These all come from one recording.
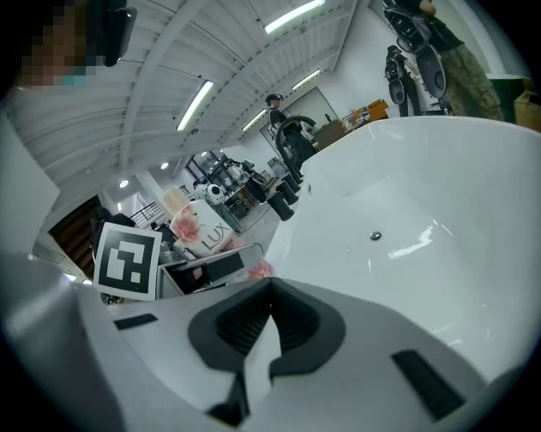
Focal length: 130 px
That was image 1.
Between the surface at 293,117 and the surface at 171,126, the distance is 3.30 meters.
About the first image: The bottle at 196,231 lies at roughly 0.16 meters from the camera.
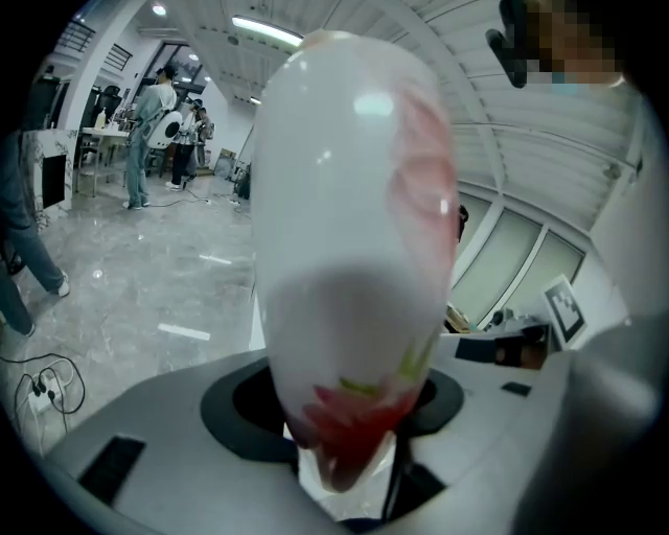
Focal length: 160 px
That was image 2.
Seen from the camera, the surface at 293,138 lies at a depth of 0.05 meters.
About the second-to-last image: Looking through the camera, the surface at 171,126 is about 2.14 meters away.
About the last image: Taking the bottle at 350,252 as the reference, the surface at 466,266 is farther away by 2.58 meters.
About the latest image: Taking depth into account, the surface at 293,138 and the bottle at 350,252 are 0.05 meters apart.
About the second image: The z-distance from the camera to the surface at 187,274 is 0.96 meters.
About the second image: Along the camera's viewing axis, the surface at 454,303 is 2.77 meters out.
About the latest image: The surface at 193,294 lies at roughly 0.87 meters from the camera.
